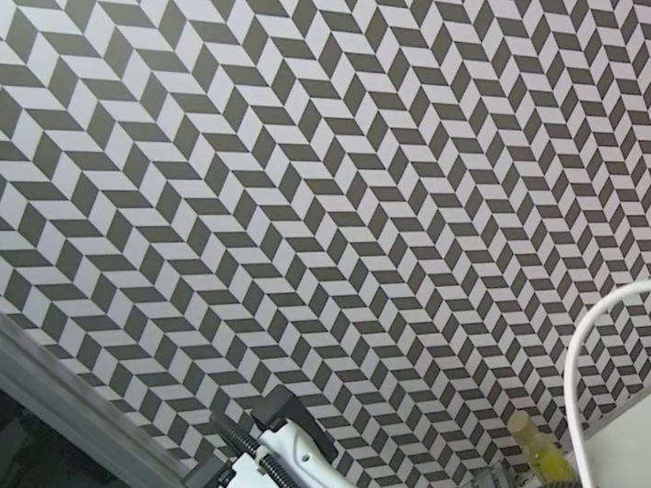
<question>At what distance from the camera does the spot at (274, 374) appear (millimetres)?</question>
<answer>The distance between the lens and the spot at (274, 374) is 777 millimeters.</answer>
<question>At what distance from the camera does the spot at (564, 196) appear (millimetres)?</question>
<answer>The distance between the lens and the spot at (564, 196) is 696 millimeters.</answer>
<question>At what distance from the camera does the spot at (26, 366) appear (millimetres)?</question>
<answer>The distance between the lens and the spot at (26, 366) is 750 millimeters.</answer>
